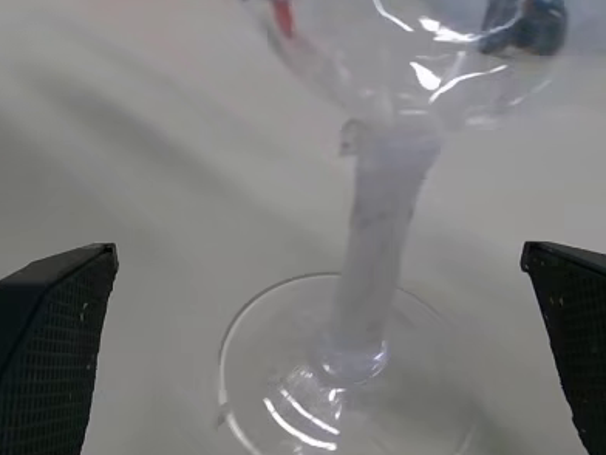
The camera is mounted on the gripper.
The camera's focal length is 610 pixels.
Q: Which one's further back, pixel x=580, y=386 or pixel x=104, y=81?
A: Pixel x=104, y=81, I'd say.
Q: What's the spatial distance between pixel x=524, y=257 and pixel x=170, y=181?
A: Estimated: 15.7 cm.
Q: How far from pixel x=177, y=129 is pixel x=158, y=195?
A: 4.3 cm or so.
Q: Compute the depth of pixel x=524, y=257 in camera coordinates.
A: Roughly 10.7 cm from the viewpoint.
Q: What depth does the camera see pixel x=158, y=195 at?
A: Close to 22.8 cm.
